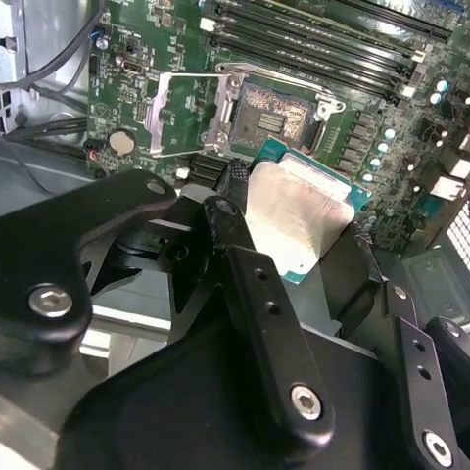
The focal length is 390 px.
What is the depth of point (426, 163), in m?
0.326
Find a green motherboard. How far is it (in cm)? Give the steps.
Location: (369, 85)
Edges: (88, 126), (466, 126)
Size in pixels = 466 - 88 = 378 px
Actual size ~ 30.2 cm
Distance from the camera = focal length * actual size / size in pixels = 390 * 30.2 / 378 = 31.2 cm
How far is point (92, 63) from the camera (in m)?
0.286
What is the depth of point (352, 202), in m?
0.149
